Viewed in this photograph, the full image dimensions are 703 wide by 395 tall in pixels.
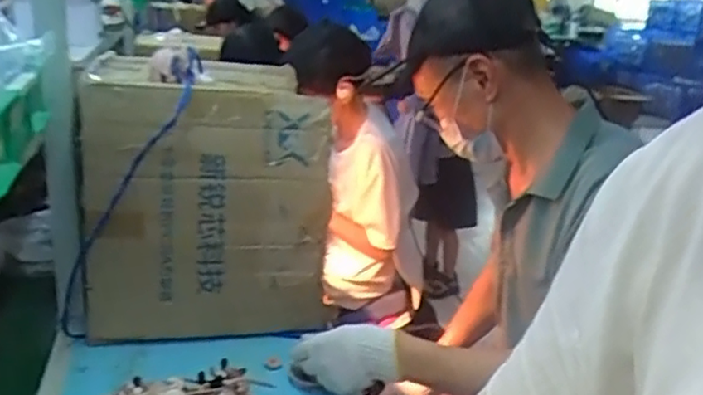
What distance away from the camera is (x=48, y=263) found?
48.71 inches

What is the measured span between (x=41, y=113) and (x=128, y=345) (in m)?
0.394

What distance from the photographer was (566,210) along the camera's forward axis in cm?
88.2

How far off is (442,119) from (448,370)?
0.368 meters

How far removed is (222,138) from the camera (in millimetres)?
1008

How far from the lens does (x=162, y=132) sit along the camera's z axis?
3.119ft

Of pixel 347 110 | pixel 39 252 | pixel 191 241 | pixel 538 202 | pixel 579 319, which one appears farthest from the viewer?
pixel 347 110

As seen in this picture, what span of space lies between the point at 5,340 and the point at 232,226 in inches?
18.39

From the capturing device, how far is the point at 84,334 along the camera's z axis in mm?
1056

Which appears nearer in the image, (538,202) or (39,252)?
(538,202)

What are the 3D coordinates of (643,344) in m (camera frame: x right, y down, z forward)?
(0.112, 0.057, 0.254)

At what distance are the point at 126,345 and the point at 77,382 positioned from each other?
122 mm

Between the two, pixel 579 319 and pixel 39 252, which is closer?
pixel 579 319

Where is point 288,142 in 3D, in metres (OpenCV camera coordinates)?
(-0.101, -0.087, 1.047)

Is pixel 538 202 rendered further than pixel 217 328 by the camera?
No

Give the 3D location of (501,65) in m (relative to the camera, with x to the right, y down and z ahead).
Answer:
(0.211, -0.186, 0.930)

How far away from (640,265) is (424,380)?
659 mm

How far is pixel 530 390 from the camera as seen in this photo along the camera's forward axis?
328 millimetres

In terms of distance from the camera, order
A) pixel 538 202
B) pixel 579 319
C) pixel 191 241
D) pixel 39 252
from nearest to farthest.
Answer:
pixel 579 319
pixel 538 202
pixel 191 241
pixel 39 252

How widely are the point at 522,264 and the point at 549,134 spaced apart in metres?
0.219

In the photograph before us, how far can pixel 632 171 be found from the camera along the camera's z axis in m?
0.286

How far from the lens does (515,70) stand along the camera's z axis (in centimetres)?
95.6

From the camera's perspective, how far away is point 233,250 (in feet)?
3.388
